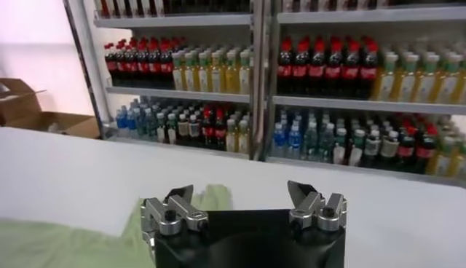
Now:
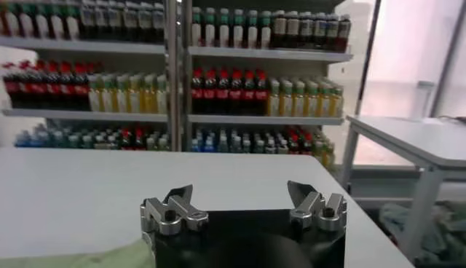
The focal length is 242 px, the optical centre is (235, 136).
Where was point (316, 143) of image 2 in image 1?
[444, 138]
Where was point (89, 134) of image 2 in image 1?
[173, 111]
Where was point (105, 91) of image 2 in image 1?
[187, 69]
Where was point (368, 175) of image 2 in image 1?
out of view
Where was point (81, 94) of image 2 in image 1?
[166, 72]
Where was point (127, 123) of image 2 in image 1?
[208, 102]
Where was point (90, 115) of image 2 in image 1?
[174, 93]
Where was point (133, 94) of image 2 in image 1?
[215, 71]
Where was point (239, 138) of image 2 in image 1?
[332, 126]
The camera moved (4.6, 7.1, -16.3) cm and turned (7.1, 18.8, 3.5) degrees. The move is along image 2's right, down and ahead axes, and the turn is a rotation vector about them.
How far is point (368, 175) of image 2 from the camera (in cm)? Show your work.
Match in image 1: out of view, so can't triangulate
Depth ≈ 222.0 cm
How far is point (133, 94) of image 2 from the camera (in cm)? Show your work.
Match in image 1: (215, 71)
Lens distortion: small
Corrected for the turn = (215, 71) rotated by (-7.1, -18.8, -3.5) degrees = (128, 102)
Parallax in y = 102 − 94 = 8 px, too small to triangulate
Depth ≈ 128.8 cm
